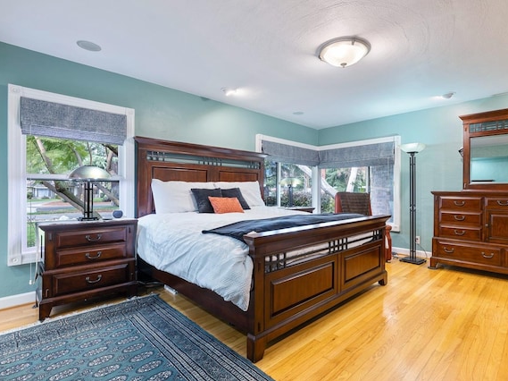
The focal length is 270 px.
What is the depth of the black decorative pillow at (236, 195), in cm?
372.5
